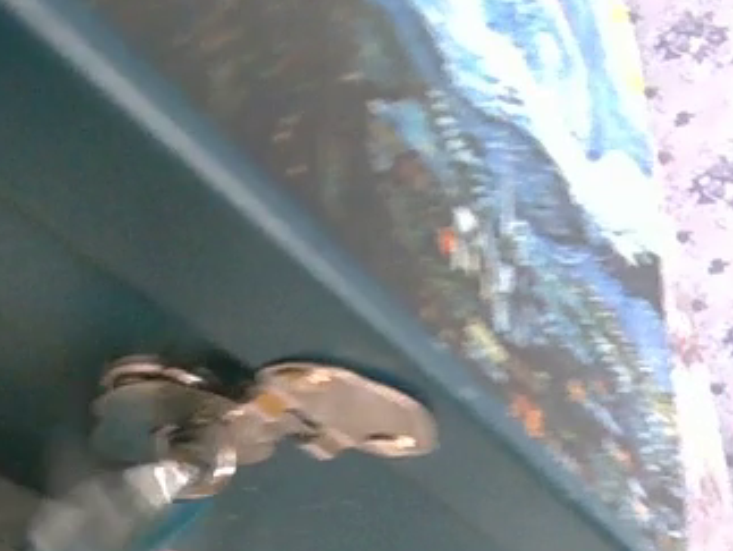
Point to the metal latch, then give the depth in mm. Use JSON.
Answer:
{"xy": [284, 416], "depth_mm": 87}

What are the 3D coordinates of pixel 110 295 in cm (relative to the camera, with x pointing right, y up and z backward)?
(-2.3, -0.2, -7.7)

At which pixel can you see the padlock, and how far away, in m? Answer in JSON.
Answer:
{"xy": [103, 527], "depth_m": 0.107}

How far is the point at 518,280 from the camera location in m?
0.103

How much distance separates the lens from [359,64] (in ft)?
0.266

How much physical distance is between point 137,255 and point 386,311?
0.021 meters

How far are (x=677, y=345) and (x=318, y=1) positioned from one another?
0.522 m

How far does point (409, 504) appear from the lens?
4.51 inches

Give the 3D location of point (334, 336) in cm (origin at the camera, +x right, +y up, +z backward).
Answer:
(-0.3, -0.5, -7.7)

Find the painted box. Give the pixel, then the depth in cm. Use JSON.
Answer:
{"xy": [477, 128], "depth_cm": 10.3}

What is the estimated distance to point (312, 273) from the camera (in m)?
0.070

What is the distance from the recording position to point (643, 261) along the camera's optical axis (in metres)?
0.160

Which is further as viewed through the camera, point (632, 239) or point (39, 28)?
point (632, 239)

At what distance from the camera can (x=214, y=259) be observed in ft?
0.224

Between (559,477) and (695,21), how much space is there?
2.273 feet

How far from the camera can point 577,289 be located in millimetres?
123

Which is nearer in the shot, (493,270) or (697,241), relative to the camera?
(493,270)

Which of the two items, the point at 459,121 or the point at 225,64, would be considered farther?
the point at 459,121

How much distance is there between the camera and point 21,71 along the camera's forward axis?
0.053 meters
